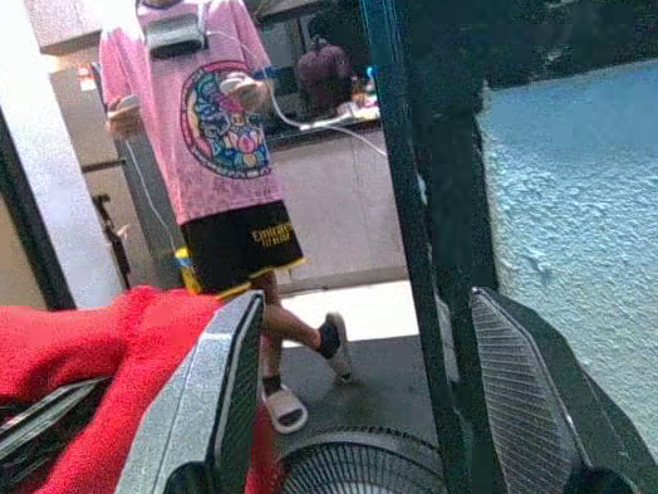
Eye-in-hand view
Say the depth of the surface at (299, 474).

591 millimeters.

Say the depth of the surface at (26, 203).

1100 millimeters.

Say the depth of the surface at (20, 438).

218 millimeters.

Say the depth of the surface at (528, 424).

85 millimeters.

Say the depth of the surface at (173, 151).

1172 millimeters.

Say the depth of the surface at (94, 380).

247 millimeters.

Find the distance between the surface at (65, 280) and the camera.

1175 millimeters.

